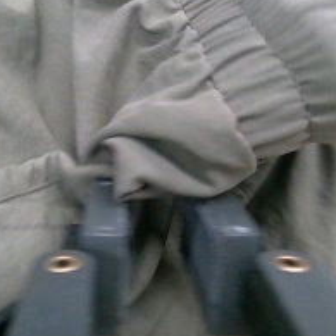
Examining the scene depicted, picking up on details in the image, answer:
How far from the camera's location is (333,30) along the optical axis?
81 millimetres

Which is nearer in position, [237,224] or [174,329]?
[237,224]

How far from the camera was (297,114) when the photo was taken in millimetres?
86

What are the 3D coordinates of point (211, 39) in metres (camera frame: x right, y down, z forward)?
(0.010, -0.031, 0.094)

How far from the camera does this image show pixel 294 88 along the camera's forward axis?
0.086m

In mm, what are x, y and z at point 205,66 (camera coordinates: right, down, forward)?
(9, -24, 91)

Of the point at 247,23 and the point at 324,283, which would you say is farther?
the point at 247,23

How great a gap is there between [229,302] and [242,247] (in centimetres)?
1.2

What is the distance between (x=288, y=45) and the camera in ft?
0.282

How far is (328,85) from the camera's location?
82 mm

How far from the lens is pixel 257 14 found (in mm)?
90

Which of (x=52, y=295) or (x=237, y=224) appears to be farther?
(x=237, y=224)

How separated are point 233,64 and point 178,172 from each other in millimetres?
28

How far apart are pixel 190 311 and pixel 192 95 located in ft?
0.220

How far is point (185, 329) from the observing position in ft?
0.375

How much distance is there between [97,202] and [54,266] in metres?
0.026

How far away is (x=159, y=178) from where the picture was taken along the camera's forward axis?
0.092m

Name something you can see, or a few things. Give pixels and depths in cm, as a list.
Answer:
- elastic waistband (276, 61): 8.8 cm
